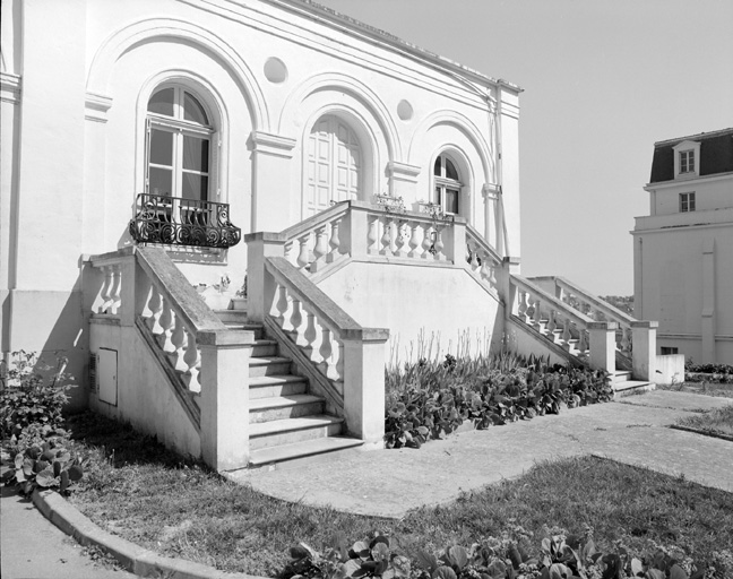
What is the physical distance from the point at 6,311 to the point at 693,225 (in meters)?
30.7

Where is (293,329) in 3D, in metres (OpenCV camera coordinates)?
(-0.99, 0.55, 8.37)

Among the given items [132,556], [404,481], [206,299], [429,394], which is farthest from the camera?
[206,299]

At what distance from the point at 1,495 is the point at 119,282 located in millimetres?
3956

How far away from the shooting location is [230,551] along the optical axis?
4.22 meters

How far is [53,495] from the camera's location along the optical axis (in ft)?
17.3

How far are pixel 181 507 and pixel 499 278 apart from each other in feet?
28.8

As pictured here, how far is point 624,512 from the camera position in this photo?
4914mm

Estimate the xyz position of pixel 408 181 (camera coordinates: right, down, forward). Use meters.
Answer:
(0.98, -2.50, 14.26)

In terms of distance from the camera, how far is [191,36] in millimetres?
10766

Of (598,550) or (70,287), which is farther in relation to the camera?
(70,287)

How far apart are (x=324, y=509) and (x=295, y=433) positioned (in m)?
1.95

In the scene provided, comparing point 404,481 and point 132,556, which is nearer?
point 132,556

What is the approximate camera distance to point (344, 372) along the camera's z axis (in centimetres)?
747

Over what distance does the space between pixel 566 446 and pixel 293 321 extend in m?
3.81

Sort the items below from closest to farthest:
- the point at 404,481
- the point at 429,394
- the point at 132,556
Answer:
the point at 132,556 → the point at 404,481 → the point at 429,394

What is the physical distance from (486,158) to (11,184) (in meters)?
11.3

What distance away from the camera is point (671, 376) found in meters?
12.8

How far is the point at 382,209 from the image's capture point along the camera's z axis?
10266mm

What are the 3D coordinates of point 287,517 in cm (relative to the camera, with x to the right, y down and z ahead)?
(-61, 177, 477)

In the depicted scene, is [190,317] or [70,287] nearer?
[190,317]

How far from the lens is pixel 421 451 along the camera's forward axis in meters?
7.15

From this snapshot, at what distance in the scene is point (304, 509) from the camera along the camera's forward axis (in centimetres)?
496
